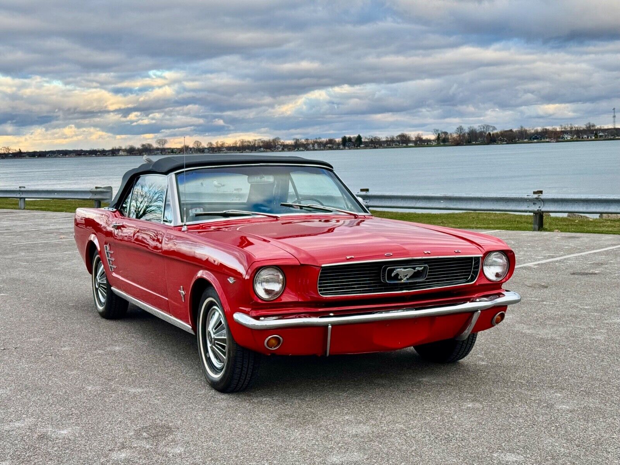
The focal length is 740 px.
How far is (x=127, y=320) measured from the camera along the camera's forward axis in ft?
23.5

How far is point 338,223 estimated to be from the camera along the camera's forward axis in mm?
5402

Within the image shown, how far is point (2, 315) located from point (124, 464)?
431 centimetres

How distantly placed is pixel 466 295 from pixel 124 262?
10.0 feet

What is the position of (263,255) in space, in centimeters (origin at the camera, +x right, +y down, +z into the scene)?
(-27, 14, 427)

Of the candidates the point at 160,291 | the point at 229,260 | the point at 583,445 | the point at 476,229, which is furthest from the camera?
the point at 476,229

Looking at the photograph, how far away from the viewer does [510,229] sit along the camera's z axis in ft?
51.2

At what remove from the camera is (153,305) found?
5793 millimetres

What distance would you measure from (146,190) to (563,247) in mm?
7910

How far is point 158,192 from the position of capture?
19.9 ft

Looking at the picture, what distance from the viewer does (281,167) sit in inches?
238

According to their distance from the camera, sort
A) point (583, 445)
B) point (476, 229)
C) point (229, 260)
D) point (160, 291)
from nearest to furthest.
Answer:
point (583, 445)
point (229, 260)
point (160, 291)
point (476, 229)

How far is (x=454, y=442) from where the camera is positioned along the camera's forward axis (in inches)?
148

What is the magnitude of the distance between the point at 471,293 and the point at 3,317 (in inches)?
186

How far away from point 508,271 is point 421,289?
2.61ft

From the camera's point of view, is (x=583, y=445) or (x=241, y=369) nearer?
(x=583, y=445)

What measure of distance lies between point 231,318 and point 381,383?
3.85 ft

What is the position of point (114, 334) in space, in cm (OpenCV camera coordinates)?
(-172, 90, 650)

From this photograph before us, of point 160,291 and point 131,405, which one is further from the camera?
point 160,291

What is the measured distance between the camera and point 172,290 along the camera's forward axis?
17.5 ft

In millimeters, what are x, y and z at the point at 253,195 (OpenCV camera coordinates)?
(-447, -292, 5836)

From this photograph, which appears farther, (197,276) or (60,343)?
(60,343)

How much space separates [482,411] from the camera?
4.27 m
